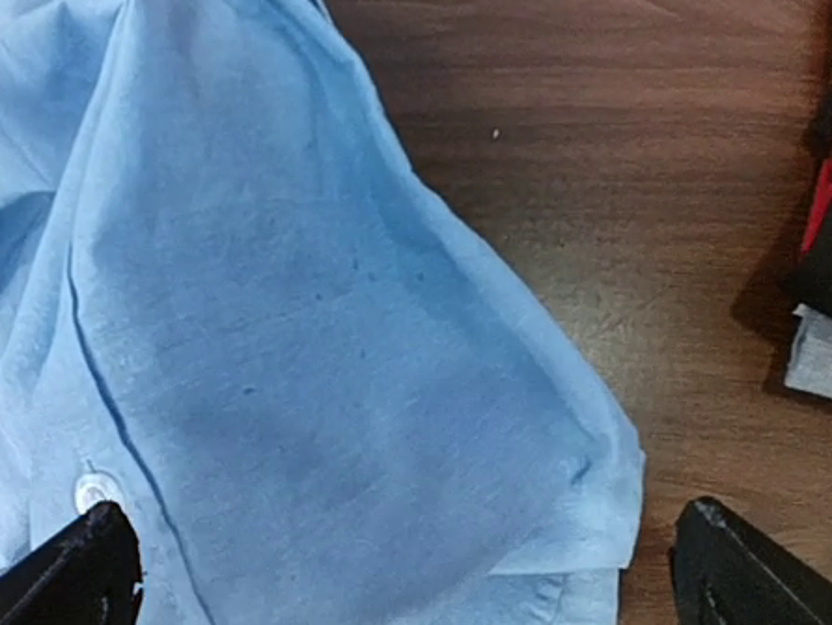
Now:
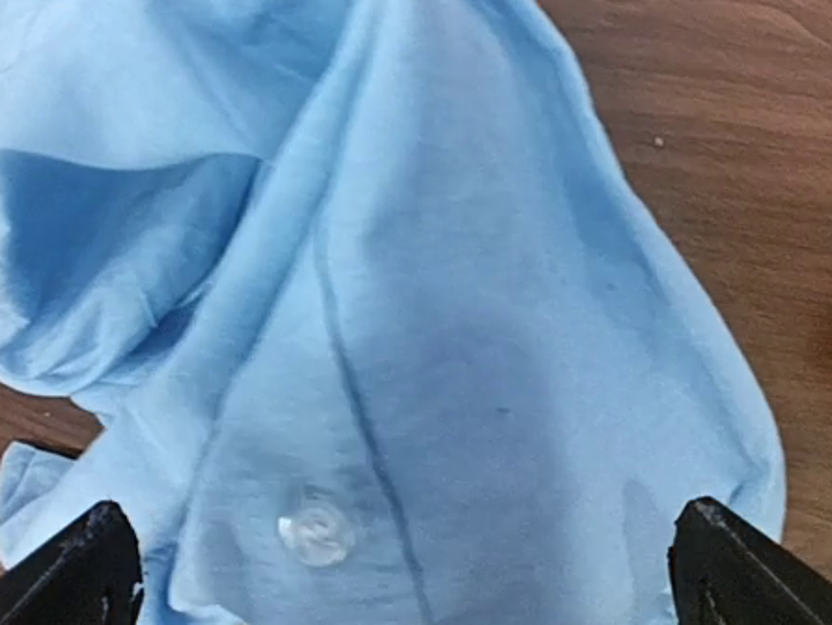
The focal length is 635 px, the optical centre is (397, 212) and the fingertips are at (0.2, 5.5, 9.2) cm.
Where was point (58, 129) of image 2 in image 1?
out of view
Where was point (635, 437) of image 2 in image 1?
[455, 419]
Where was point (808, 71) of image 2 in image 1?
[652, 43]
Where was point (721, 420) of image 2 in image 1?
[557, 399]
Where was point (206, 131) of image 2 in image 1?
[14, 176]
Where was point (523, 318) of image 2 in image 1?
[295, 310]
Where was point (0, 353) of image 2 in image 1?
out of view
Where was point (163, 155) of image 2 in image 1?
out of view
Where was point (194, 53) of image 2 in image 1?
out of view
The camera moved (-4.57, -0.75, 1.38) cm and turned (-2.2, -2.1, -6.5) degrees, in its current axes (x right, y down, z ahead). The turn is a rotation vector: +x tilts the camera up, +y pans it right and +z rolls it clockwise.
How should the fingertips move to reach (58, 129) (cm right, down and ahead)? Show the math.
Match in image 1: out of view, so can't triangulate
Estimated depth: about 11.4 cm
Right of the camera: about -6.8 cm
Down from the camera: about -1.7 cm
Offset = (right, down, depth) - fingertips = (-6.8, -1.7, 11.4) - (0.2, 5.5, 9.2) = (-7.0, -7.2, 2.2) cm
Between the fingers? no
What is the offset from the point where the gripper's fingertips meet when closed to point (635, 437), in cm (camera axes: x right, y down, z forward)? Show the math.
Match in image 1: (455, 419)
Lens distortion: too large to triangulate
Estimated depth: about 15.2 cm
Right of the camera: about 6.3 cm
Down from the camera: about 5.9 cm
Offset = (right, down, depth) - fingertips = (6.3, 5.9, 15.2) - (0.2, 5.5, 9.2) = (6.1, 0.4, 6.0) cm
Between the fingers? no
